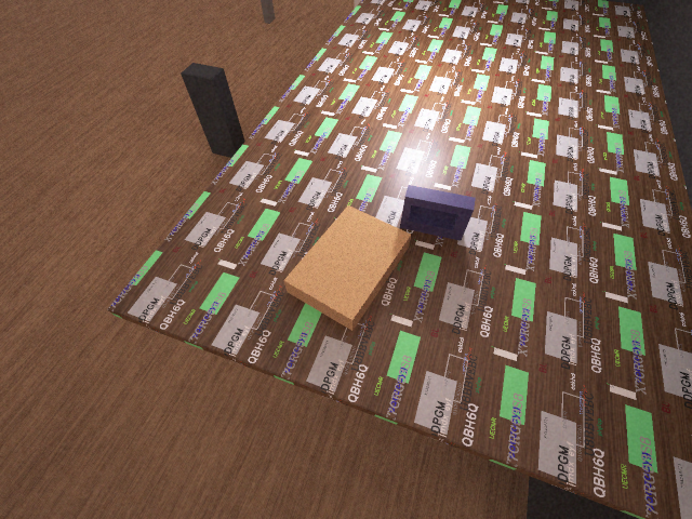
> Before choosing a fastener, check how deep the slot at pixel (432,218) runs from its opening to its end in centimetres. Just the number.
2.3
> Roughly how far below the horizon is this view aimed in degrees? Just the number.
56
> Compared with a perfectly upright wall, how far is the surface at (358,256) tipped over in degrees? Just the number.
90
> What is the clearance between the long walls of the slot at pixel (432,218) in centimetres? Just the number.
4.6
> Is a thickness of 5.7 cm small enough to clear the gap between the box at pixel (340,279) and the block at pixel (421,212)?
No.
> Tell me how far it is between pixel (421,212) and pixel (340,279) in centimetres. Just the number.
23.2
